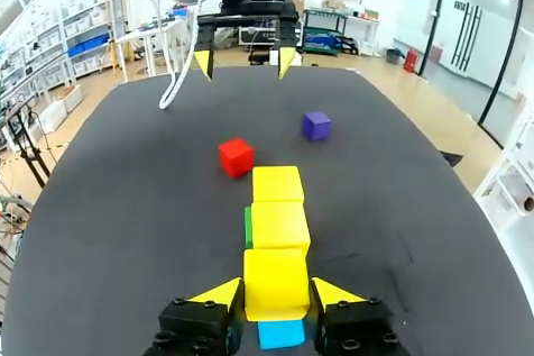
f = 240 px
<question>How wide do my fingers need to spread to hold the purple cube near x=316, y=125, in centimetres? A rough figure will do. Tell me briefly.</question>
<answer>Around 4 cm across.</answer>
<question>What's the distance to the purple cube near x=316, y=125 from the camera position, in centimetres? A rough figure will do. Tell me briefly.</question>
<answer>Somewhere near 32 cm.</answer>
<question>Which one is more distant from the lens: the blue cube near x=279, y=335 or the end yellow cube near x=276, y=281? Answer in a sentence.</question>
<answer>The farther one is the blue cube.</answer>
